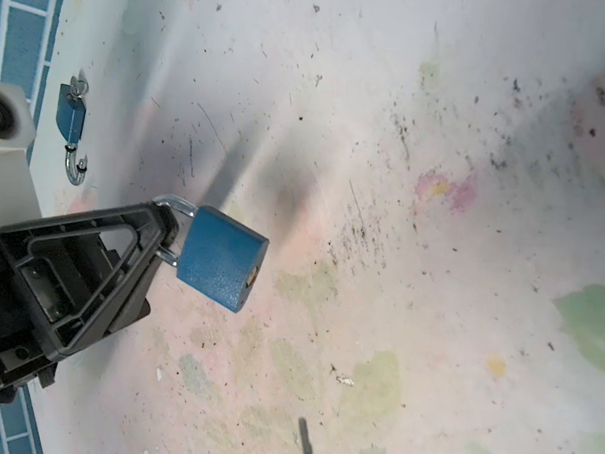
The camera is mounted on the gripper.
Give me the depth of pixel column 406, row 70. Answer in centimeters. about 19 cm
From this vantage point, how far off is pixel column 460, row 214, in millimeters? about 167 mm
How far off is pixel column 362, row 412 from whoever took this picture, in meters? about 0.20 m
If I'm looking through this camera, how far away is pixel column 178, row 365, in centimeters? about 34 cm
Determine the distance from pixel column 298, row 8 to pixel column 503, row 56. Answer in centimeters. about 12 cm
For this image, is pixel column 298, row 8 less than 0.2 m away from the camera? nope
